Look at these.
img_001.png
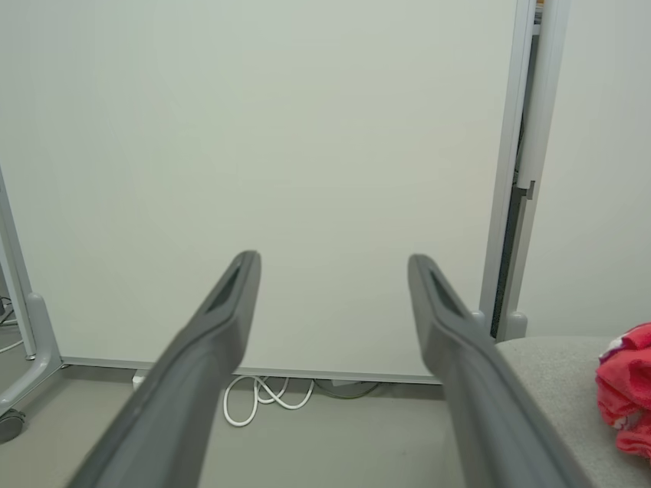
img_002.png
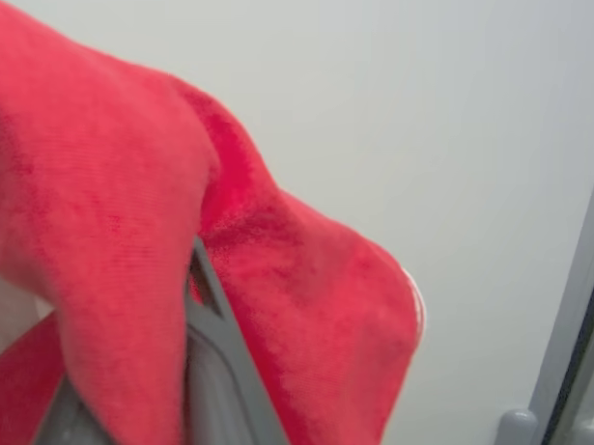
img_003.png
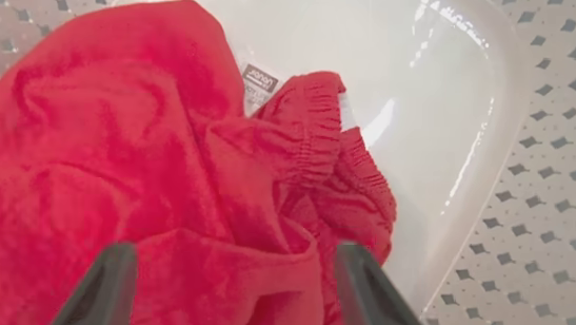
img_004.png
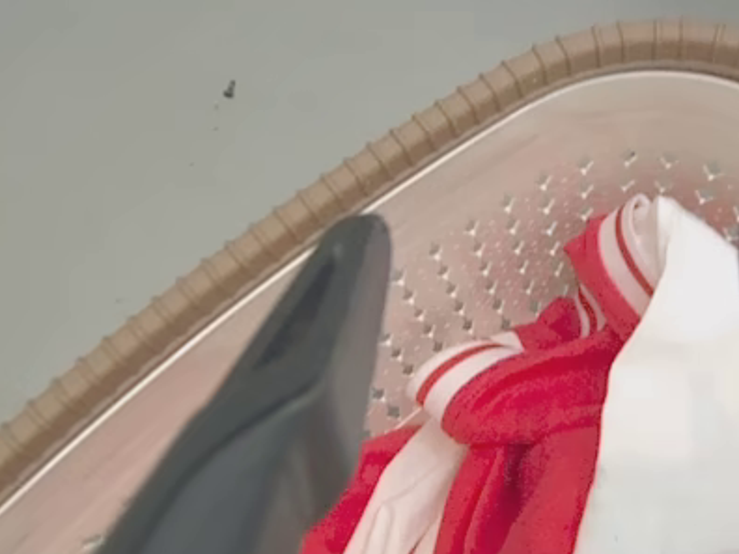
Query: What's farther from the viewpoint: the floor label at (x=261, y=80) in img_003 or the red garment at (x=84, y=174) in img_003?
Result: It would be the floor label.
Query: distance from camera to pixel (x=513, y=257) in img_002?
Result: Estimated at 24.7 inches.
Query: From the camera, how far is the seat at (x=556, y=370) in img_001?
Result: I'd say 15.5 inches.
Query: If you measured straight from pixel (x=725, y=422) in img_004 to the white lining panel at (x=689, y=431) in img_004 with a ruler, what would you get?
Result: Best guess: 0.4 inches.
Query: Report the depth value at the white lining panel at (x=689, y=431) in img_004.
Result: Looks like 8.8 inches.
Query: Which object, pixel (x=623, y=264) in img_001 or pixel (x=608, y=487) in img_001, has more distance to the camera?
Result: Pixel (x=623, y=264) in img_001.
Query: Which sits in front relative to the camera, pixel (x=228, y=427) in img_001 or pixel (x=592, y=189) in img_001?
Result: That would be pixel (x=592, y=189) in img_001.
